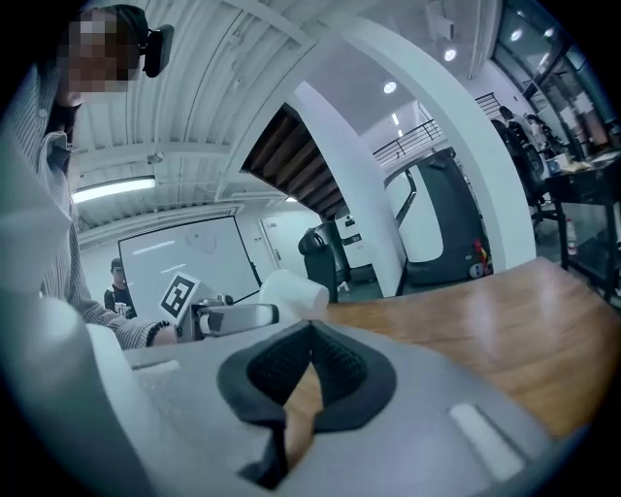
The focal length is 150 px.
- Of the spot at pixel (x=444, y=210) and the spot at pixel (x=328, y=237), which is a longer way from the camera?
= spot at pixel (x=328, y=237)
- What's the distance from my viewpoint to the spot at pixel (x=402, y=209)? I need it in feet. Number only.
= 3.7
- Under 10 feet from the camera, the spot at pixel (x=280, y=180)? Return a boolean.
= true
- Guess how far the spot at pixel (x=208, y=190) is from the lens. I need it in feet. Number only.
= 7.6
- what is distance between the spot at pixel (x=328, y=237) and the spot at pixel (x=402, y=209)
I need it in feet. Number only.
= 4.1
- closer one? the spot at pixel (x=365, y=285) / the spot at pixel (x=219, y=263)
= spot at pixel (x=219, y=263)
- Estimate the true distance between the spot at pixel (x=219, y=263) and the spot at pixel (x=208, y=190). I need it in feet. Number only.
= 6.4
